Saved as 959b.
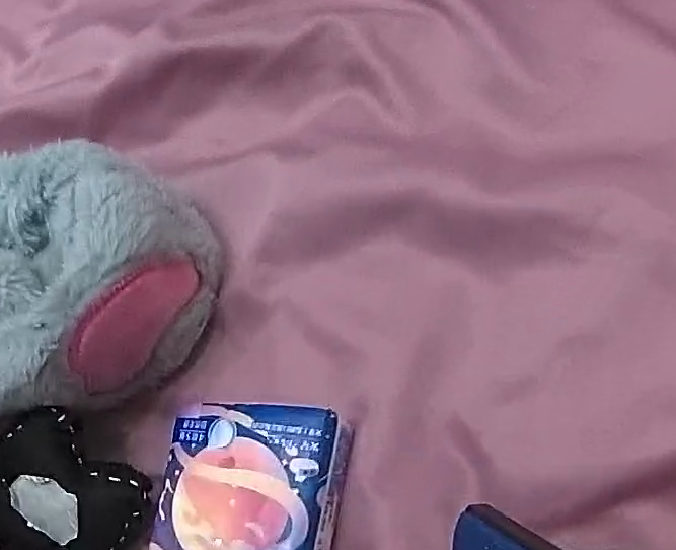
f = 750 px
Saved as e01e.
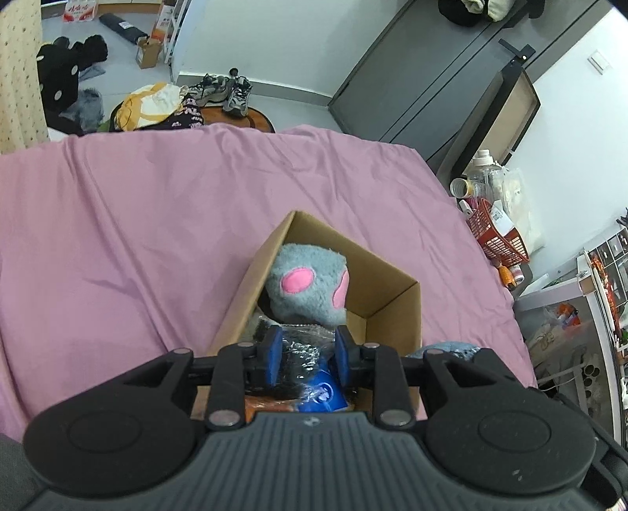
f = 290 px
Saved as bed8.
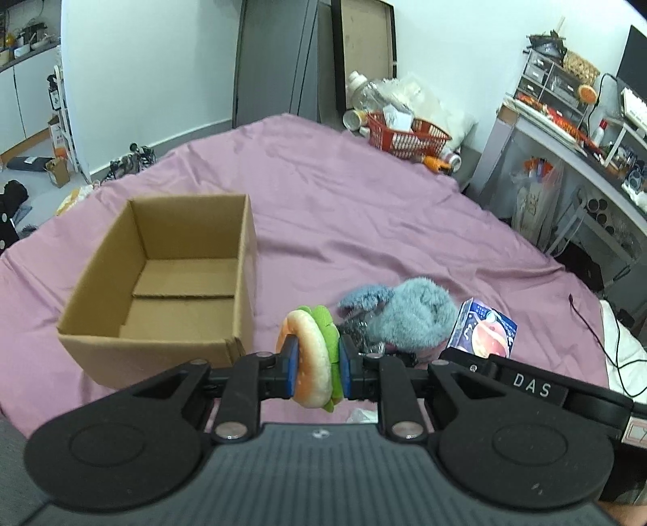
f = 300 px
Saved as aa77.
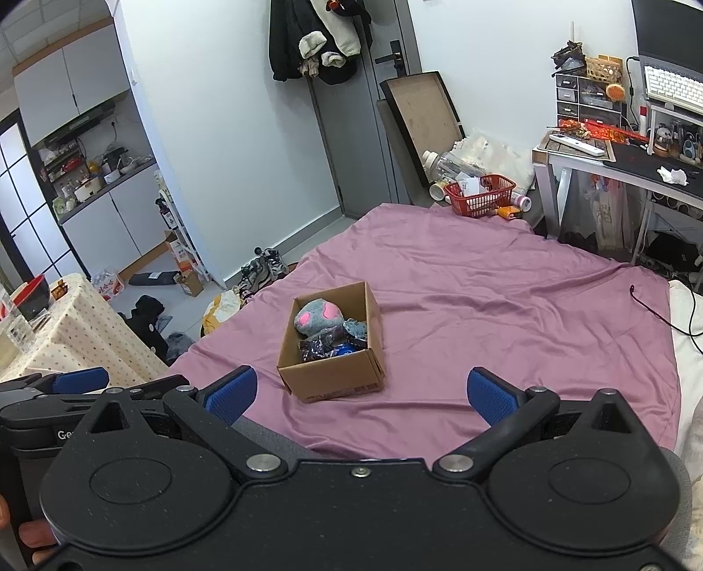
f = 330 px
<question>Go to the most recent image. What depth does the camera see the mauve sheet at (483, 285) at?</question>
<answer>The mauve sheet at (483, 285) sits about 25.3 inches away.</answer>
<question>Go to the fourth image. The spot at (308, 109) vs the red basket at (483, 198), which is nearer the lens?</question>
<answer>The red basket at (483, 198) is nearer.</answer>
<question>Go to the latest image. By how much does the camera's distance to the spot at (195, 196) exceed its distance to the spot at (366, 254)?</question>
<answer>The spot at (195, 196) is farther by 23.1 inches.</answer>
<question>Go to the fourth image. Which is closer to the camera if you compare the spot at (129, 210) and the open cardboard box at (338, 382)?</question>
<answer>The open cardboard box at (338, 382) is in front.</answer>
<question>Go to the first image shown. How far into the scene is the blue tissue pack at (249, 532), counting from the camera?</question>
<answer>Somewhere near 7.2 inches.</answer>
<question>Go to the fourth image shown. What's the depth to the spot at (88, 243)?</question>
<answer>Close to 72.7 inches.</answer>
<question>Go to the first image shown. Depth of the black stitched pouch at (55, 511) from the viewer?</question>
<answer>Estimated at 7.9 inches.</answer>
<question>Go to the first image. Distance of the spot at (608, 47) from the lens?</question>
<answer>Estimated at 9.3 inches.</answer>
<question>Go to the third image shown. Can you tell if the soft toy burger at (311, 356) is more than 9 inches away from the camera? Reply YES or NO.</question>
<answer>NO</answer>
